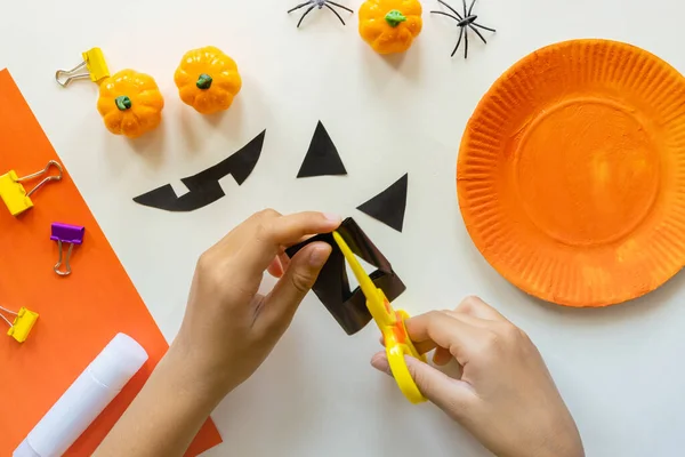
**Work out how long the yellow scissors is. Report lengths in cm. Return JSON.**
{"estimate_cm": 11.8}

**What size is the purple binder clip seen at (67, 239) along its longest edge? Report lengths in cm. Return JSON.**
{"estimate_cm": 3.6}

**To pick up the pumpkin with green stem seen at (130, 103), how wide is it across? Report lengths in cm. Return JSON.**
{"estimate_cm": 4.5}

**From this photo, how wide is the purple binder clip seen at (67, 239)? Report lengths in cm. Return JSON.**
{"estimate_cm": 2.2}

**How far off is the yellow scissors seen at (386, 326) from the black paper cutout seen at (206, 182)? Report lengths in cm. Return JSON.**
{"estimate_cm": 16.2}

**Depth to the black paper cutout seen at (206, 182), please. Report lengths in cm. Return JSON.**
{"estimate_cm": 63.6}

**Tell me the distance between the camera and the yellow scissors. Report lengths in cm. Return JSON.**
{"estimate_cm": 58.1}

